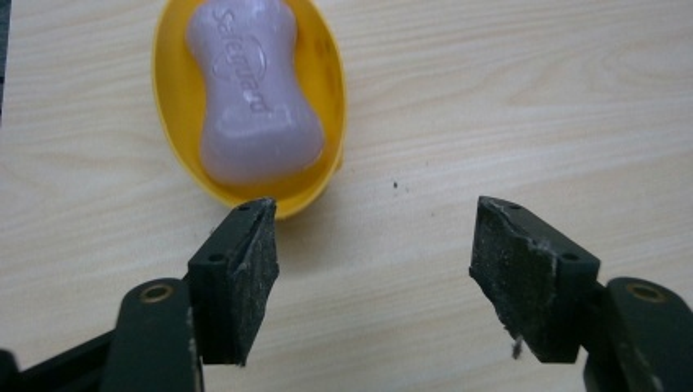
1. Figure out whether the spot at 25,285 or the spot at 643,90 is nearer the camera.
The spot at 25,285.
2. Find the distance between the spot at 589,147 and the spot at 643,90.
6.2 centimetres.
3. How far into the scene is the spot at 589,147, counting from the camera?
20.8 centimetres.
4. Along the viewing direction, how far away is the spot at 329,164?
14.8 centimetres.
5. Checking: how far is the spot at 608,245 from the spot at 636,46?
14.6 centimetres.
6. What depth does the camera see the spot at 38,319 at?
16.0 centimetres.
